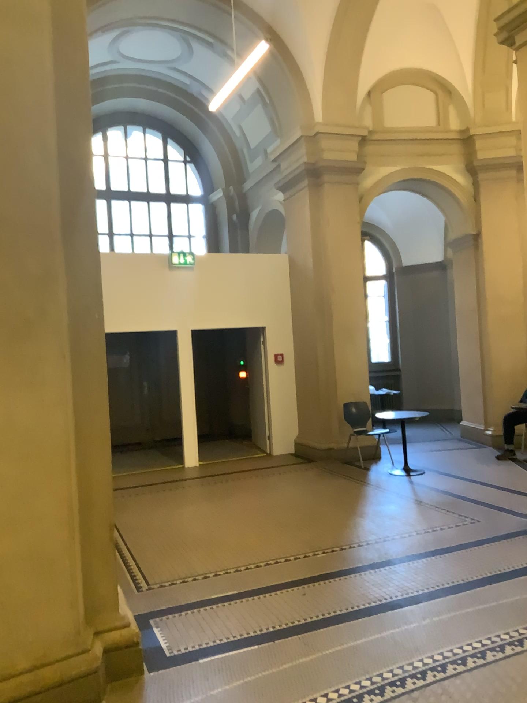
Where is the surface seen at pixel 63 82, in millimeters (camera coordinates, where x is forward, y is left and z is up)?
(2879, 978, 1283)

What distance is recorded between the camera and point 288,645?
3.14 metres

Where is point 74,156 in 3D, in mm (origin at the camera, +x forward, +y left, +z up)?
(2965, 952, 947)

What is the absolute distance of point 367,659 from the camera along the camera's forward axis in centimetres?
295

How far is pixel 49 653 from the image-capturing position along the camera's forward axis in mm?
2654

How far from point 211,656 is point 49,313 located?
6.36 feet

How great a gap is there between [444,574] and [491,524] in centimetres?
107

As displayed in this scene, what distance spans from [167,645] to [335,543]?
1857 millimetres

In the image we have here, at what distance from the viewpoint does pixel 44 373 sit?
272 cm

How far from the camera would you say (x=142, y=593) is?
12.6 feet

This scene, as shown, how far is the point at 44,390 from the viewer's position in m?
2.71

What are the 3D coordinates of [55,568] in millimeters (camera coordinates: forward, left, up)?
(2695, 953, -1032)

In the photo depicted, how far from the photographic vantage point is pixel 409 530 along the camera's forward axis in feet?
15.8

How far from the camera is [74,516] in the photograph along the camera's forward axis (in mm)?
2801

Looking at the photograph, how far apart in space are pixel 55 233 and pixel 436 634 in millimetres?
2894

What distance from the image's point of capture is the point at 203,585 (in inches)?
157
